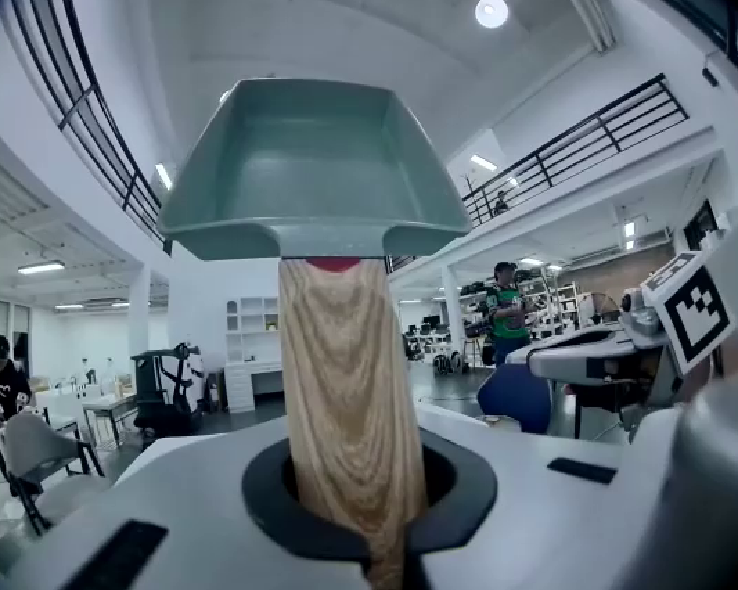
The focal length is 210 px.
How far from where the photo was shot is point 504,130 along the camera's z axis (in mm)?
3131

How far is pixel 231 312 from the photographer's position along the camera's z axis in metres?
3.15

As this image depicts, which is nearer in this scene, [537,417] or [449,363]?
[537,417]

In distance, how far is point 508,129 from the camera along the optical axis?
305.4 centimetres

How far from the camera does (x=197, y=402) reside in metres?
2.20

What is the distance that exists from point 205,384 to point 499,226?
551.8 centimetres

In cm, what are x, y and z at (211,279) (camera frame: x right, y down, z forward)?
(-277.8, -29.0, 312.1)

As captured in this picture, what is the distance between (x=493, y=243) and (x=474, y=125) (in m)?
2.67

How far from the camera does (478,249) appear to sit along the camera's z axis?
3748 mm

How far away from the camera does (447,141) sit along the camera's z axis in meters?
4.10

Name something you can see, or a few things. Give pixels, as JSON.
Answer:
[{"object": "handle", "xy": [346, 412]}, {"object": "pan", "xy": [310, 169]}]

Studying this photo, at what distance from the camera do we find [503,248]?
3.63 m

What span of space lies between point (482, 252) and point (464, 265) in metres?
0.79

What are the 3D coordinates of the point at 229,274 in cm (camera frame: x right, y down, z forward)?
(-251.0, -36.9, 329.8)

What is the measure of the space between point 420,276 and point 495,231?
224.3 cm

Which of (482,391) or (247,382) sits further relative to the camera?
(247,382)

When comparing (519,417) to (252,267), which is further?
(252,267)

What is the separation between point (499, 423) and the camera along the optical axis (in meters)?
0.86
